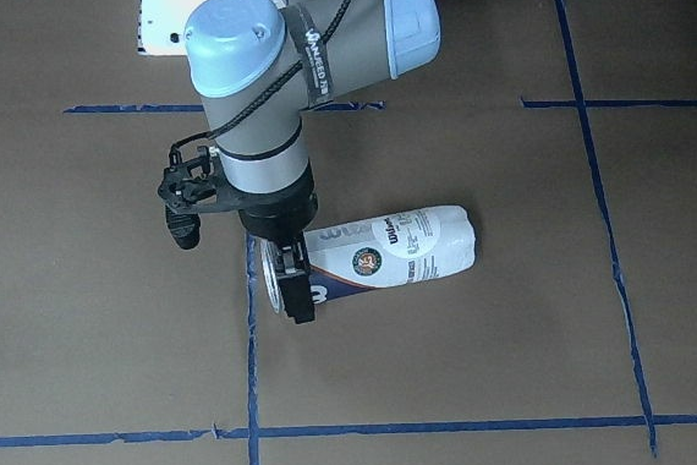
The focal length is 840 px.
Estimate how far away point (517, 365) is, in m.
0.88
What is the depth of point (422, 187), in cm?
96.2
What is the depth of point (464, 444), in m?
0.84
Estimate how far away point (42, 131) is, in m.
0.97
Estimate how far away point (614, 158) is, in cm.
99.0
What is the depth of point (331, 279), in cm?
84.5
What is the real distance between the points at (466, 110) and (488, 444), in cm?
41.1
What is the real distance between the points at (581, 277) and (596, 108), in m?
0.23
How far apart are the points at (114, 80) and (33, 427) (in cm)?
43.4
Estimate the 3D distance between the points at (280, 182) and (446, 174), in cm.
31.7
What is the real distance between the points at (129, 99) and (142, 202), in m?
0.15
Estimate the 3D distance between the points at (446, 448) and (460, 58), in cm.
49.7
